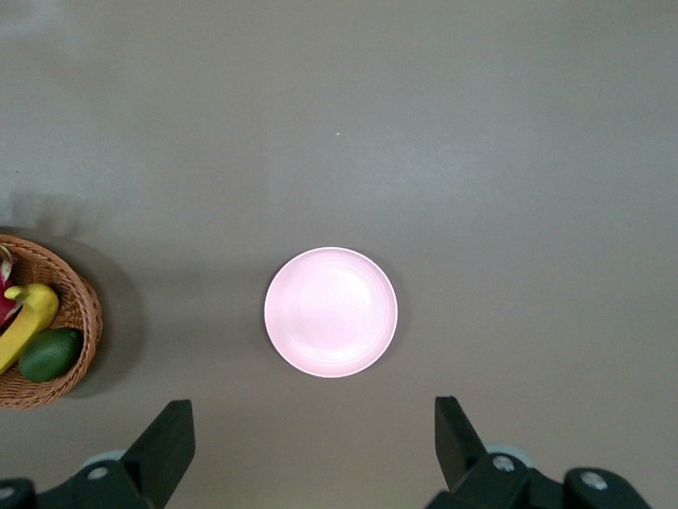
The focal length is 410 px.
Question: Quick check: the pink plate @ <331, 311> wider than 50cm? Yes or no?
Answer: No.

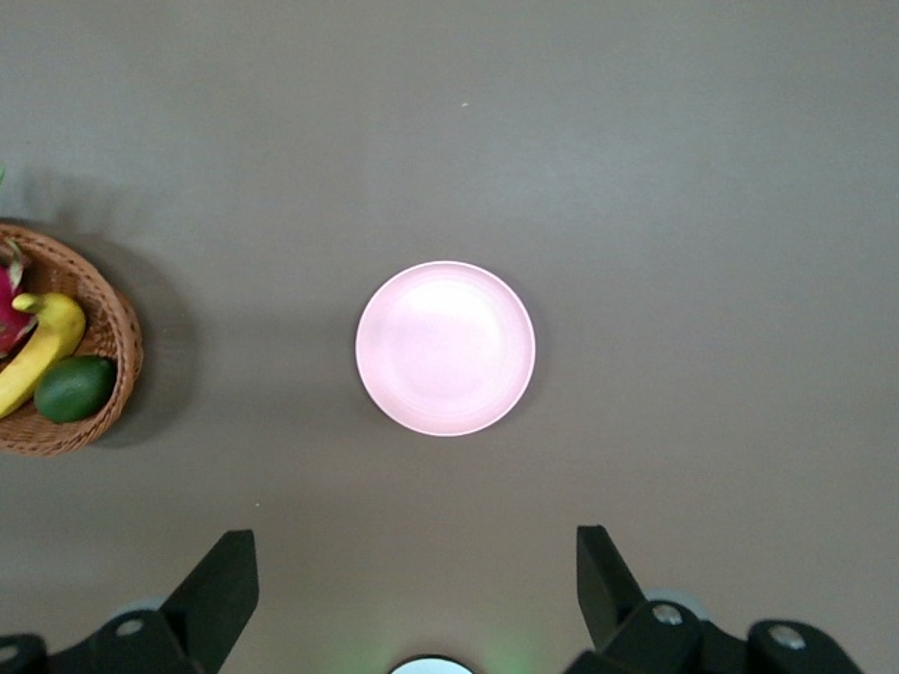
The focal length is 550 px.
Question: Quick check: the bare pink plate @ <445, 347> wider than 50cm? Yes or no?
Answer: No.

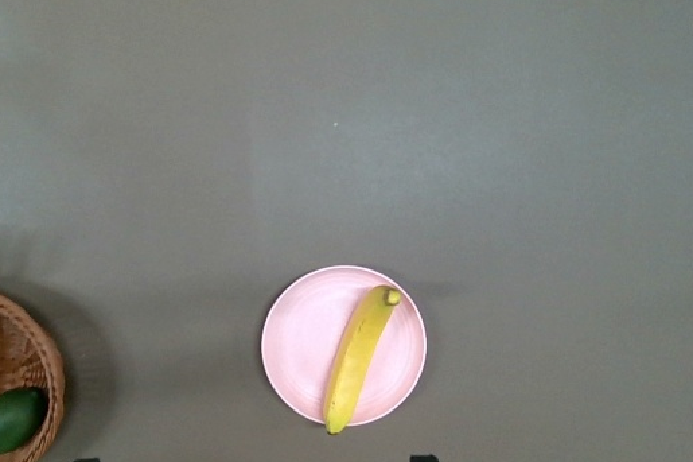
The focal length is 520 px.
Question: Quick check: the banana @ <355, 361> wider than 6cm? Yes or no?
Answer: No.

